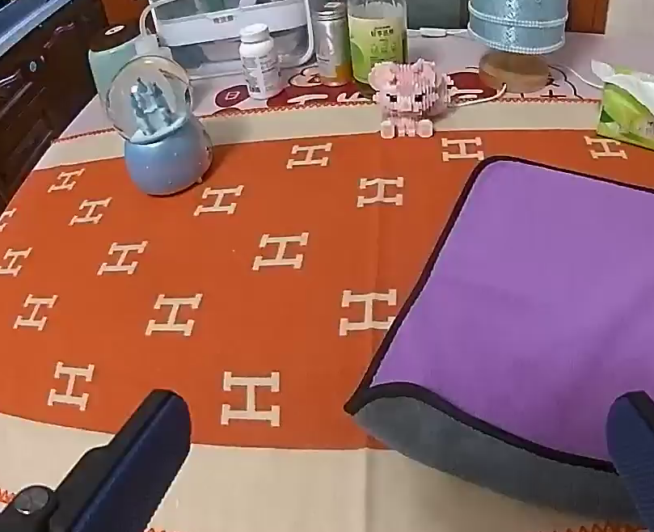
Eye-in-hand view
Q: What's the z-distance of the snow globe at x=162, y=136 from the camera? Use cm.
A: Approximately 51 cm.
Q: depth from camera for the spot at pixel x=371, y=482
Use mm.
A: The camera is 313 mm from the spot at pixel x=371, y=482.
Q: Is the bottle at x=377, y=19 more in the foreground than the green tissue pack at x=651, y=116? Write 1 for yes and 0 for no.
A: 0
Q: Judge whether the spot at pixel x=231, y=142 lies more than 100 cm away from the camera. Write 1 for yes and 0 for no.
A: 0
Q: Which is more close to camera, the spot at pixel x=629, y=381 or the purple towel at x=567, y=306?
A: That would be the spot at pixel x=629, y=381.
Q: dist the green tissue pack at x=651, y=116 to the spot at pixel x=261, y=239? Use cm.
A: Approximately 45 cm.
